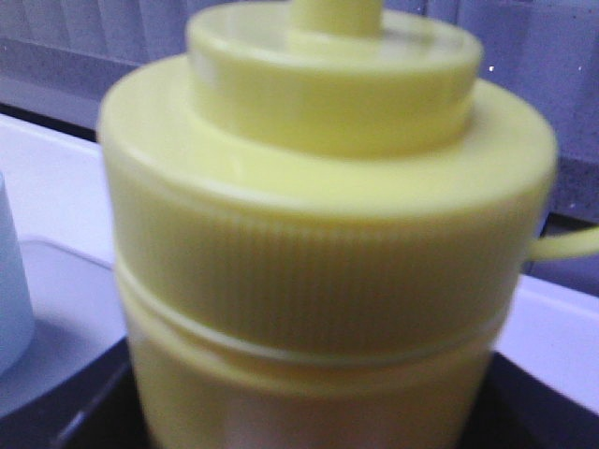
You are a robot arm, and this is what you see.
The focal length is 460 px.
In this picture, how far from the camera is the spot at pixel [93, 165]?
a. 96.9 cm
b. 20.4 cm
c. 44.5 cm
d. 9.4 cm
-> c
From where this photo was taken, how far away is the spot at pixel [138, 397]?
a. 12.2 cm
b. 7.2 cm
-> b
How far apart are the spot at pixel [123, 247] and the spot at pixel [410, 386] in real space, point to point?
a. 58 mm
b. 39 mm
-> b
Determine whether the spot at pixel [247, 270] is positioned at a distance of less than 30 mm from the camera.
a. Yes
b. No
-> b
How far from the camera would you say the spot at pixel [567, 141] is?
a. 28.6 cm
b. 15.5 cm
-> a
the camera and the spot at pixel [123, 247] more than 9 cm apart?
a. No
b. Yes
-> a
